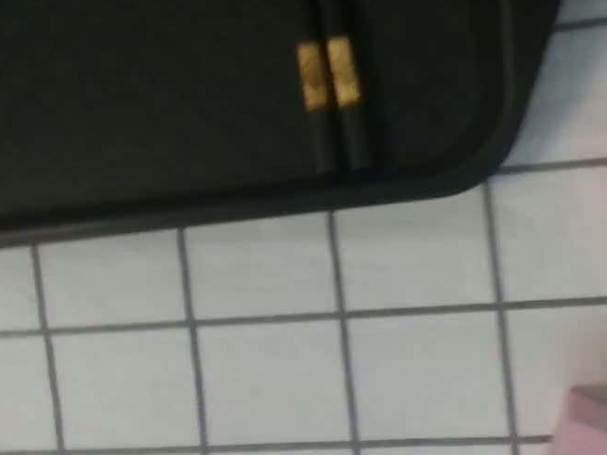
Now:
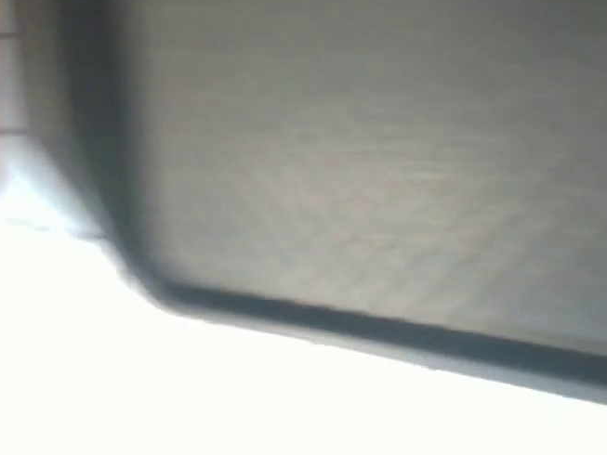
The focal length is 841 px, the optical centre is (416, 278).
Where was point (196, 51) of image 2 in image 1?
out of view
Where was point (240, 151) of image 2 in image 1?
out of view
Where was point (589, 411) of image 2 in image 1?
out of view
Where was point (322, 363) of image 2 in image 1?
out of view
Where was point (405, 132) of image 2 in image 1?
out of view
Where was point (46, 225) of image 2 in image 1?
out of view
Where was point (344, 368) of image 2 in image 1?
out of view
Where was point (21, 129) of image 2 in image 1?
out of view
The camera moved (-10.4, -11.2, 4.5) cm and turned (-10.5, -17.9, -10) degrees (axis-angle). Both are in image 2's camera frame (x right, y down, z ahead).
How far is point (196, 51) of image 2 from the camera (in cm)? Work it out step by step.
Same point in image 1: out of view, so can't triangulate
Depth ≈ 30.6 cm
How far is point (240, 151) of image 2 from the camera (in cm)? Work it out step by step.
Same point in image 1: out of view, so can't triangulate
Depth ≈ 30.7 cm
